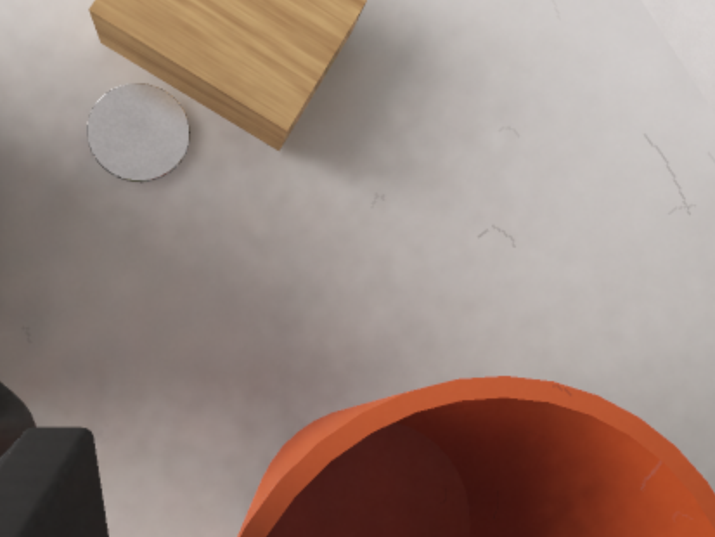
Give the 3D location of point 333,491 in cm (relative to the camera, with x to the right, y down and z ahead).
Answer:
(-0.6, 5.4, 21.7)

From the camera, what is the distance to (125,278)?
0.22 m

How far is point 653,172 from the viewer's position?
0.24 meters

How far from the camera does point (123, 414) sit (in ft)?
0.70

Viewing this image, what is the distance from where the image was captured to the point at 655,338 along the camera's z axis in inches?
9.36

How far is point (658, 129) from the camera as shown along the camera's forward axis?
0.24 meters

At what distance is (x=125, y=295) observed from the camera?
0.708ft

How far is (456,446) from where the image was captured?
0.684 feet

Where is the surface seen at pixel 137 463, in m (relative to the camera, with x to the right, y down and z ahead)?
(-0.052, 0.046, 0.214)

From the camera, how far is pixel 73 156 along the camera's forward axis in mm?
216
